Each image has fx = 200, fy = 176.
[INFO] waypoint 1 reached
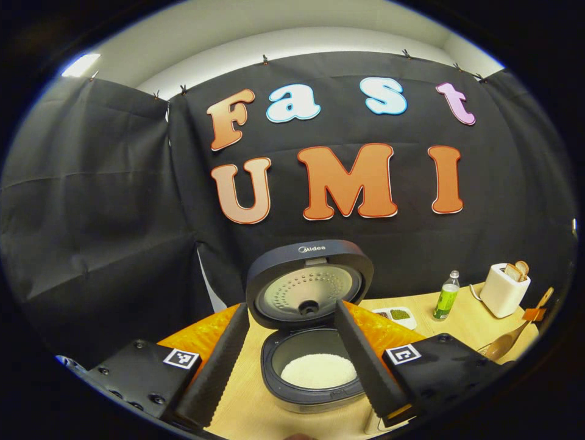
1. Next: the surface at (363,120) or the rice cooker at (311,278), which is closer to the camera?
rice cooker at (311,278)
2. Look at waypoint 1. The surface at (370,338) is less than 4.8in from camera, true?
Yes.
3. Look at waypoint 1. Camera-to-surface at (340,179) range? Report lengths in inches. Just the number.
27
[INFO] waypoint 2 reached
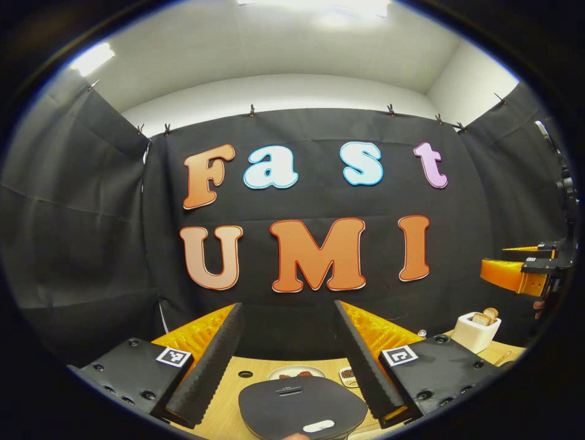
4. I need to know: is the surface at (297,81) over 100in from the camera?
No.
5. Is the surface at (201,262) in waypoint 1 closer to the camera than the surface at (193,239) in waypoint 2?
No.
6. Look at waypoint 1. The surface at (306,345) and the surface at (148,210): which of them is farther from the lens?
surface at (148,210)
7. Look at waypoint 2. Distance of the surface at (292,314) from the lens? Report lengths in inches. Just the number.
26
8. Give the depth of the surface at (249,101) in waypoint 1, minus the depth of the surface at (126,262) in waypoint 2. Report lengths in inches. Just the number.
5
